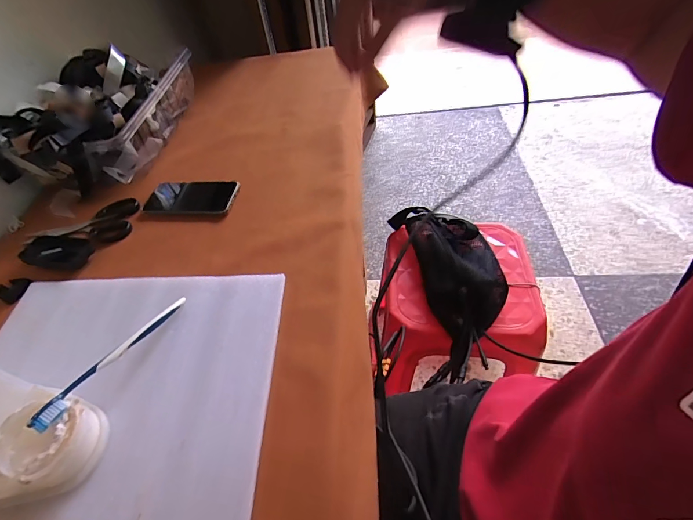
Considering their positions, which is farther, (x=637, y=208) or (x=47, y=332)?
(x=637, y=208)

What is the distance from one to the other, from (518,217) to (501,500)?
3.967 feet

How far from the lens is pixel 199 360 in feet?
1.31

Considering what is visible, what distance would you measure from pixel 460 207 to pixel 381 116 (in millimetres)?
531

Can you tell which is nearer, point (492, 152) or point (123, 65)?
point (123, 65)

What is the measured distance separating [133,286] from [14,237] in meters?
0.30

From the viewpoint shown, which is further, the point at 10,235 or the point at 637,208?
the point at 637,208

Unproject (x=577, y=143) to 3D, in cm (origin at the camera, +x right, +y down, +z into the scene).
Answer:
(90.2, -46.1, 148.9)

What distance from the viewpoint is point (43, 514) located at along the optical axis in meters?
0.31

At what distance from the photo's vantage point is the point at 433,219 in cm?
72.6

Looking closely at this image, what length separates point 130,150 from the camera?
606 millimetres

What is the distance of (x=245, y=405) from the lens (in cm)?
36.5

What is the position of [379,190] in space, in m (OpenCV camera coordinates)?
(0.126, -0.283, 1.461)

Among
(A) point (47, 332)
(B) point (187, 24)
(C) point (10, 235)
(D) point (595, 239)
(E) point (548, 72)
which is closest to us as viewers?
(A) point (47, 332)

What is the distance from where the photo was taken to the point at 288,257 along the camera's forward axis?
49.7cm

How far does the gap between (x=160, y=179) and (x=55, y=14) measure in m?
0.41

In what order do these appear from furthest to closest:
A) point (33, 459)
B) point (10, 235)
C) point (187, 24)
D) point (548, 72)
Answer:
point (548, 72), point (187, 24), point (10, 235), point (33, 459)

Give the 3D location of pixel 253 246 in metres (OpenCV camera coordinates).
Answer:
(-0.135, -0.019, 0.508)

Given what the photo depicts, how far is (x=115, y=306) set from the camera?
1.461 ft

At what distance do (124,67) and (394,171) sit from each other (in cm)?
106.0

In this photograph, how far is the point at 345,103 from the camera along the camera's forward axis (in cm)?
69.8

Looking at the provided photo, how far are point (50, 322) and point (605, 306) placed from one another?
132.7cm

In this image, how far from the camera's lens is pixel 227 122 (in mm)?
724
